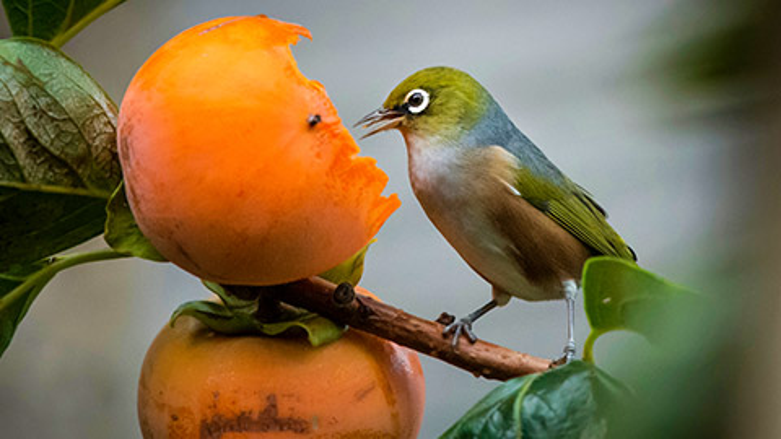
Query: Let me check the distance from the orange persimmon at pixel (243,160) to the bird at pixel (493,194). Use cm. Round it.
Result: 16
Query: Let me check the distance from the spot at (52,119) to the spot at (199,64). Use cm. Round it.
Result: 6
Query: Let me check the distance from the spot at (143,114) to the spot at (562,217). Use cm. Round it.
Result: 20
Query: distance from camera to the orange persimmon at pixel (243,160)? Use cm. Round it.
Result: 33
Query: distance from camera to the bird at pixel (493,194)? Use cm. Round it.
Result: 47
Query: Which one is less deep in the scene, the spot at (143,114) or the spot at (562,217)?
Result: spot at (143,114)
Query: I'd like the distance from the camera to the spot at (199,64). Use cm. Round it.
Result: 34
